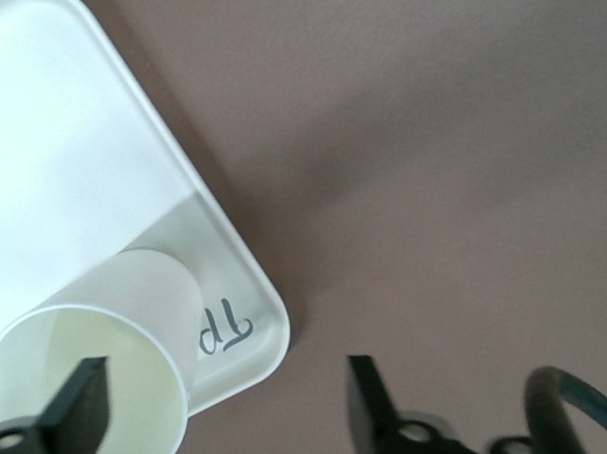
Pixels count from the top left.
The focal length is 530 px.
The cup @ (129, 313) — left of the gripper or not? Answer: yep
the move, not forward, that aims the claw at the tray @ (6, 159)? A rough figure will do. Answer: Lining up the fingers on the tray @ (6, 159) means moving them 111 mm to the left and 60 mm up.
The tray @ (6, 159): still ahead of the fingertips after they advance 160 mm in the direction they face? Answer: nope
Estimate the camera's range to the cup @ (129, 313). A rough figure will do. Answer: The z-distance from the camera to the cup @ (129, 313) is 177 mm.
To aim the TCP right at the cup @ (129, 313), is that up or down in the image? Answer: To aim directly at the cup @ (129, 313), the end effector must shift, in its own camera frame, up.
